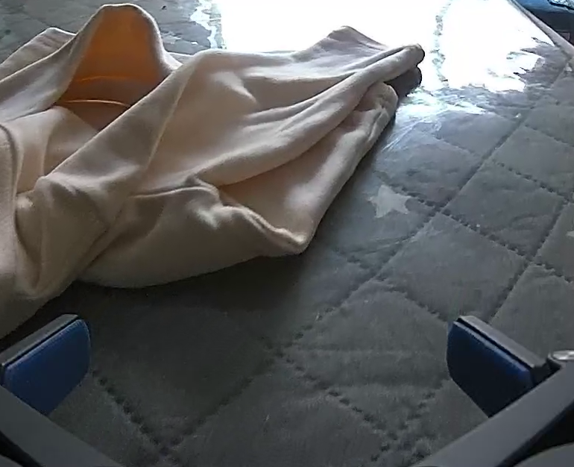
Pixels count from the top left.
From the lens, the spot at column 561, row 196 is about 11 inches away.
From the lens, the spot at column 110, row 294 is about 9 inches away.
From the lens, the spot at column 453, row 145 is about 12 inches away.
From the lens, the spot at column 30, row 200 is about 9 inches away.
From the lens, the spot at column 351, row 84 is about 12 inches away.
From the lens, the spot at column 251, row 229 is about 9 inches away.
